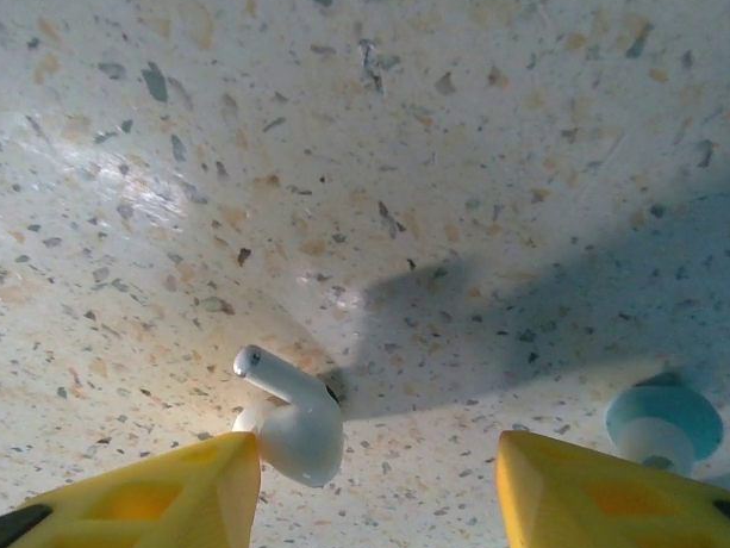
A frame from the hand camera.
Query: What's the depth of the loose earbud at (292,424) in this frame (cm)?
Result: 8.5 centimetres
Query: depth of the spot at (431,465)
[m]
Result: 0.110 metres
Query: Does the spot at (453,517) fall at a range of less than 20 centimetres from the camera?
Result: yes
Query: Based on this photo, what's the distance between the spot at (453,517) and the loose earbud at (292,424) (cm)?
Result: 6.2 centimetres
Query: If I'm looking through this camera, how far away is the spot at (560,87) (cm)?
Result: 6.8 centimetres
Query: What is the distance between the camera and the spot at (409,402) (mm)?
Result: 99 millimetres
